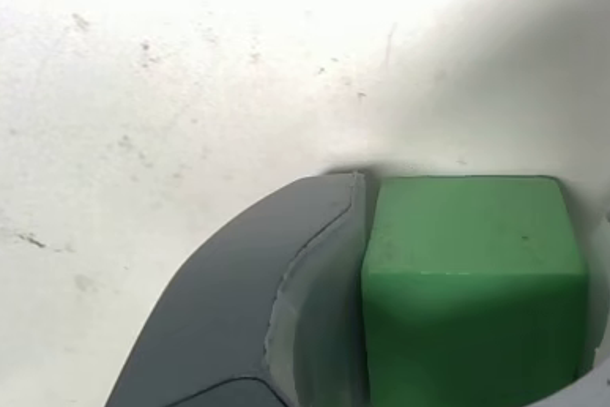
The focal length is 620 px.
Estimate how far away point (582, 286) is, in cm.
10.6
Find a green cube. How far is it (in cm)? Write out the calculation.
Position in the image: (473, 262)
Edges: (363, 301), (585, 301)
Size in the image = 585 - 363 = 222 px
Physical size ≈ 3.9 cm
Distance from the camera = focal length * physical size / size in the image = 620 * 3.9 / 222 = 10.9 cm
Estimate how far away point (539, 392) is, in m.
0.115
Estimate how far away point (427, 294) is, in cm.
10.9
